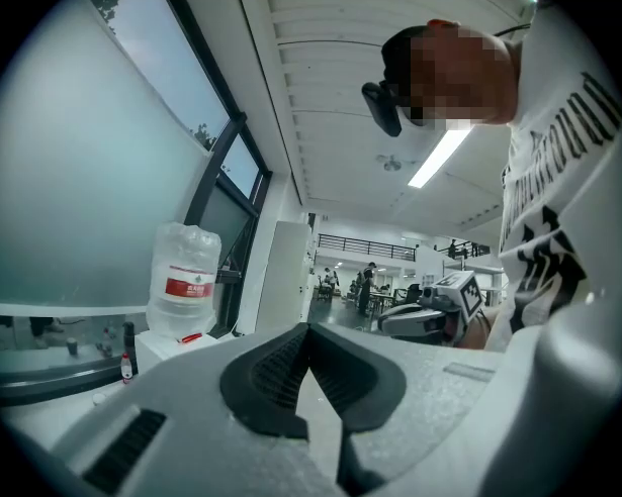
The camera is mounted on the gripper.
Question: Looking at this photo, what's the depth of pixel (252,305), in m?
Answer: The camera is 1.692 m from pixel (252,305).

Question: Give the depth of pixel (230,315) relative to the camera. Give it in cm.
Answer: I'd say 168.0 cm.

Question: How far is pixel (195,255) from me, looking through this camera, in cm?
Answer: 47.9 cm, roughly.

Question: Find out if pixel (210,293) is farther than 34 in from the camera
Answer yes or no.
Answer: No.

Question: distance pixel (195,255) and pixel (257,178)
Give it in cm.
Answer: It comes to 186.9 cm.

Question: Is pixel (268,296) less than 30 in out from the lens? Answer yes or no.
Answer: No.

